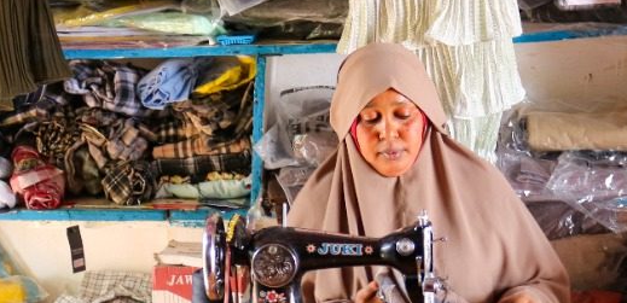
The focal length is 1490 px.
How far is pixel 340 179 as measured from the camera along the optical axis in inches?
136

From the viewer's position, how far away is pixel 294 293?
110 inches

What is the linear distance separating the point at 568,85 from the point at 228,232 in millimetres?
1872

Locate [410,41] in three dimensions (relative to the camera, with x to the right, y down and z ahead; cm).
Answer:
(24, -28, 376)

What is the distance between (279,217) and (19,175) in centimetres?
73

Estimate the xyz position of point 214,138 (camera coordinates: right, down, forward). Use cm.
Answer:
(-27, -4, 414)

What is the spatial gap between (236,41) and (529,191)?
87 centimetres

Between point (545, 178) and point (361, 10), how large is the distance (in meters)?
0.69

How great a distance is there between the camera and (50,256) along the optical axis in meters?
4.62

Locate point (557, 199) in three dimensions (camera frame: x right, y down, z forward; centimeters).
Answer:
(65, 13, 390)

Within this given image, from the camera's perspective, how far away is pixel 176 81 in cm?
412

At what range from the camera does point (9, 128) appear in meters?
4.27

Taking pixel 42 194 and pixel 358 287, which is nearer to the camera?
pixel 358 287

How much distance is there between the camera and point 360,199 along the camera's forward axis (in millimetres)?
3402

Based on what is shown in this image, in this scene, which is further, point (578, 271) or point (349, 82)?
point (578, 271)

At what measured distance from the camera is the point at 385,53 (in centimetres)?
337

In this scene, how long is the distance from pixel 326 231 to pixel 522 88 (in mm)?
809

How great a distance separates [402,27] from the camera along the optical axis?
12.3 ft

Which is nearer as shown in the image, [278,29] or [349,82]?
[349,82]

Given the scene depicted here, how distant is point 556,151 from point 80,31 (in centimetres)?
132

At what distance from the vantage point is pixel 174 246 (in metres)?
4.26
